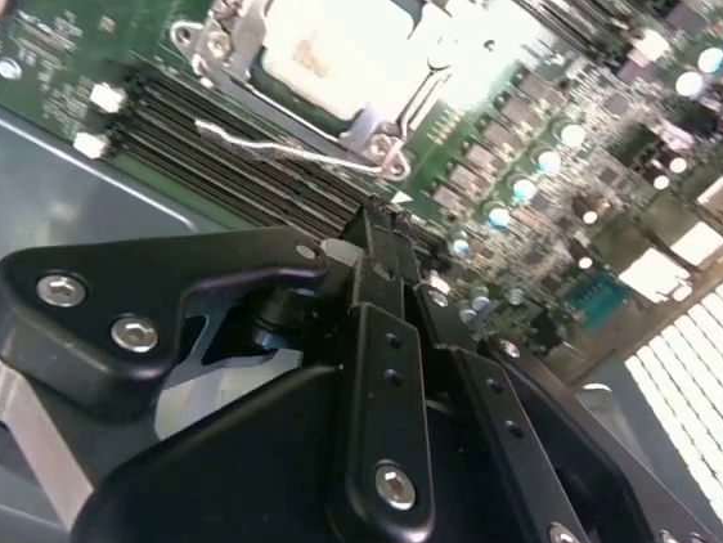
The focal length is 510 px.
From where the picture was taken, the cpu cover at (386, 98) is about 18.5 centimetres away.
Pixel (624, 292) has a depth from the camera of 22.5 centimetres.
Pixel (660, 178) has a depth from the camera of 19.7 centimetres.
